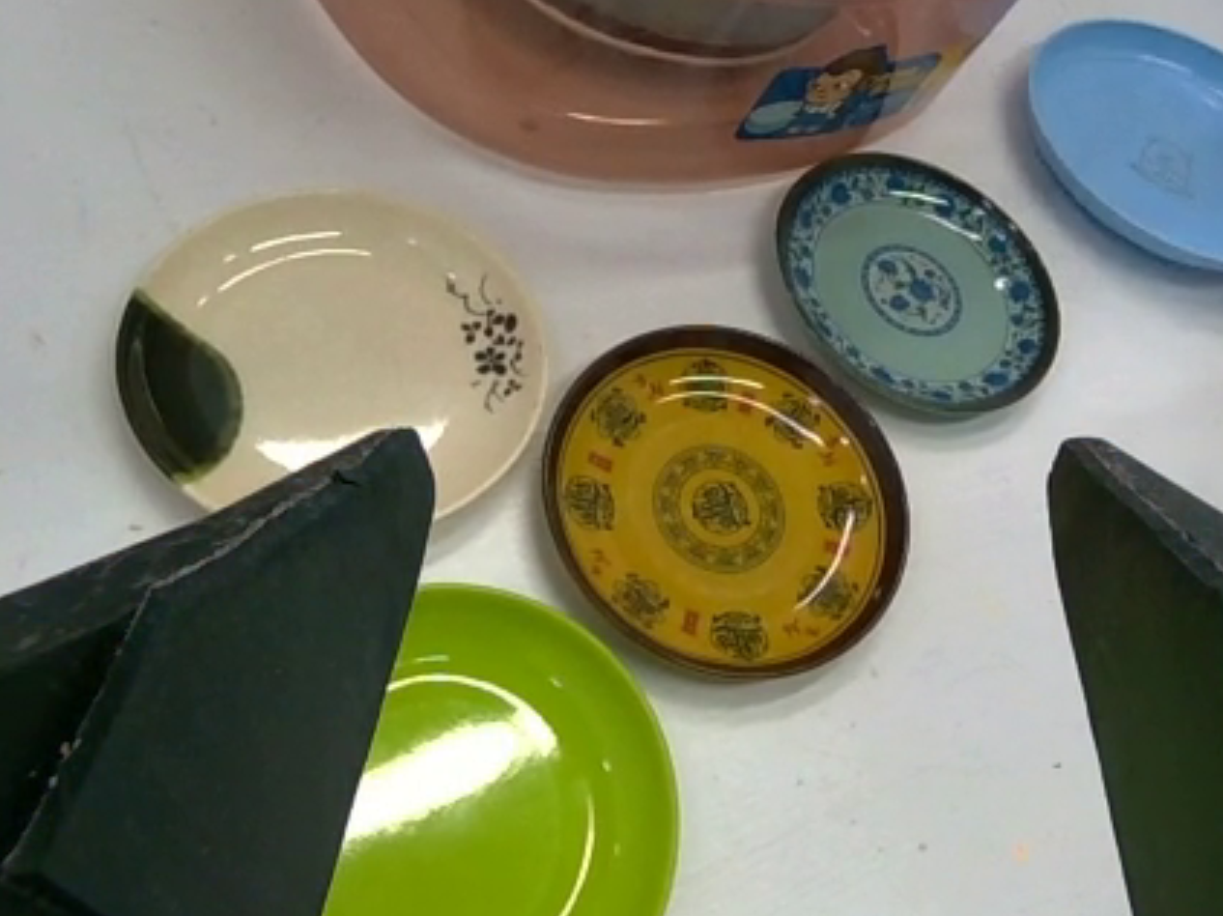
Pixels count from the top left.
> Determine whether the yellow plate at pixel column 723, row 488 is narrower than 3 in.
A. Yes
B. No
B
> Next: the blue plate at pixel column 1180, row 149 or the yellow plate at pixel column 723, row 488, which is closer to the camera?
A. the blue plate
B. the yellow plate
B
> What is the distance between the yellow plate at pixel column 723, row 488 and the blue plate at pixel column 1180, row 149, measured point to point?
A. 15.6 in
B. 4.0 in
C. 6.3 in
D. 9.9 in
A
